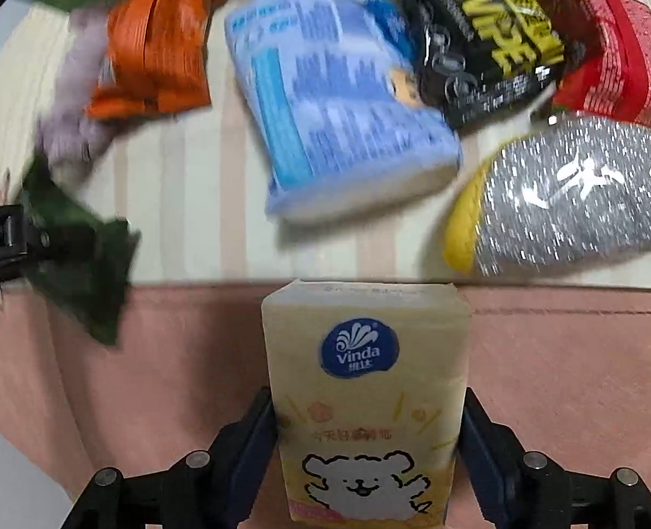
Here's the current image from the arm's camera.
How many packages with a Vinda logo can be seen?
There is one package with a Vinda logo.
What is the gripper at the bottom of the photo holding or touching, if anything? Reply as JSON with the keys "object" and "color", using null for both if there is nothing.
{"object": "Vinda tissue pack", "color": "pale yellow"}
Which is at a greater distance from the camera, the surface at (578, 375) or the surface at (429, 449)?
surface at (578, 375)
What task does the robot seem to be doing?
It seems to be picking up or moving packaged goods on a cloth-covered surface.
